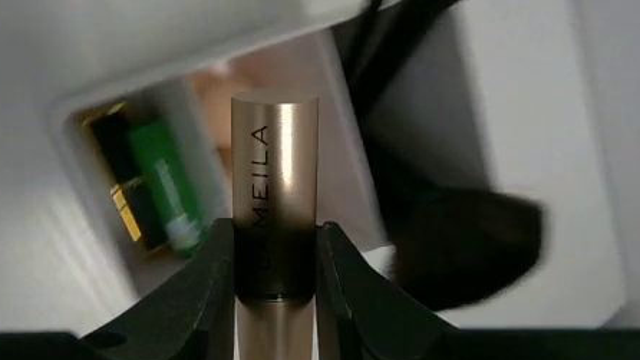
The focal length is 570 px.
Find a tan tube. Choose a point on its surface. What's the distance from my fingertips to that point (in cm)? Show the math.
Where the fingertips would meet: at (276, 238), depth ≈ 14.9 cm
Tan tube: at (274, 121), depth ≈ 12.2 cm
Ahead = object depth - fingertip depth = 12.2 - 14.9 = -2.7 cm
Right of the fingertips ≈ 0.0 cm
Down from the fingertips ≈ -2.9 cm
Total distance = sqrt(ahead^2 + right^2 + down^2) = sqrt((-2.7)^2 + 0.0^2 + (-2.9)^2) = 4.0 cm
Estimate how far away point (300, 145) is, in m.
0.125
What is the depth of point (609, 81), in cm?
43.9
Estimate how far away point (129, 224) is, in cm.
29.3
